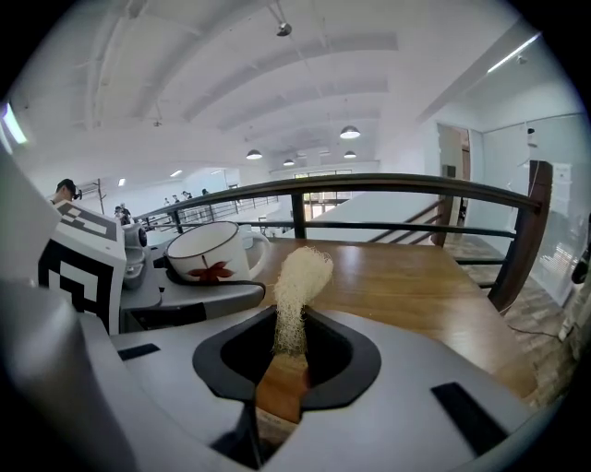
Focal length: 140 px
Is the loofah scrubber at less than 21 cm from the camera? yes
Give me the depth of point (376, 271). 37.6 cm
